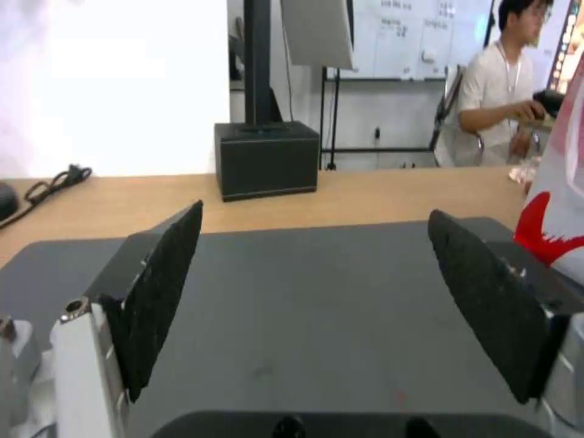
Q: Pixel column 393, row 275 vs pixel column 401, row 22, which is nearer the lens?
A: pixel column 393, row 275
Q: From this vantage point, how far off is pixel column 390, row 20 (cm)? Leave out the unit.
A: 271.3
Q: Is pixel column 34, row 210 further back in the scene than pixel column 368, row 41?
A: Nope
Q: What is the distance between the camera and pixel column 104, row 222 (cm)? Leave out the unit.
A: 51.2
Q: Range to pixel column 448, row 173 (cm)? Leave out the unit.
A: 79.4
